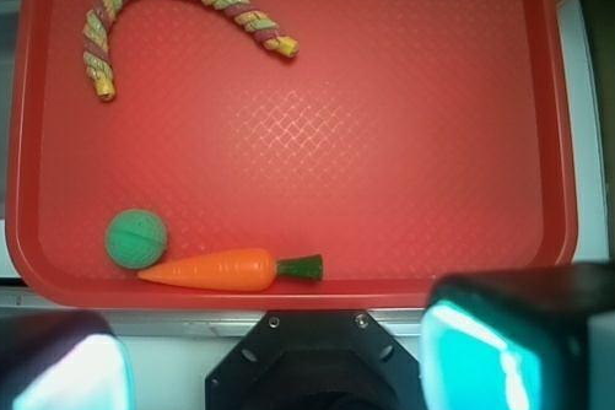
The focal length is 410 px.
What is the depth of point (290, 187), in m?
0.296
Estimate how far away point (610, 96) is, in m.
0.306
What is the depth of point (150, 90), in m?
0.300
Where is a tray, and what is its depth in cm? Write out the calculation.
Position in the image: (398, 138)
Edges: (12, 109), (566, 109)
Size in the image = 566 - 12 = 554 px
True size ~ 41.4 cm
Distance from the camera = focal length * true size / size in the image = 410 * 41.4 / 554 = 30.6 cm
